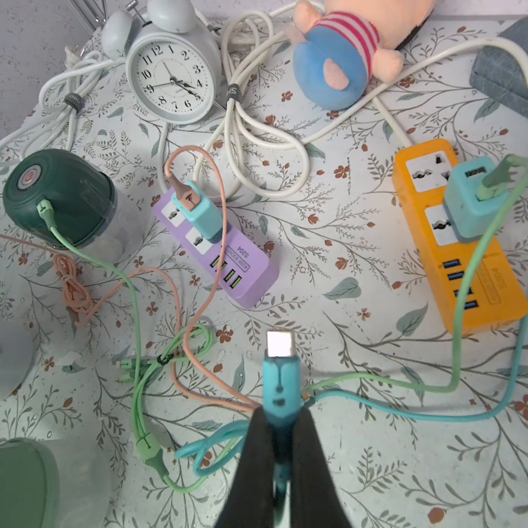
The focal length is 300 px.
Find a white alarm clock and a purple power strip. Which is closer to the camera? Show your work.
White alarm clock: at (172, 52), depth ≈ 33.9 cm
Purple power strip: at (248, 276), depth ≈ 27.2 cm
Comparison: 27.2 < 33.9
Closer to the camera: purple power strip
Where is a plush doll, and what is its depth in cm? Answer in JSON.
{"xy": [345, 41], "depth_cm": 29.6}
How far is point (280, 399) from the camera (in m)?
0.084
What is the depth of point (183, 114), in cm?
40.0
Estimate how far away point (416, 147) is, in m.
0.276
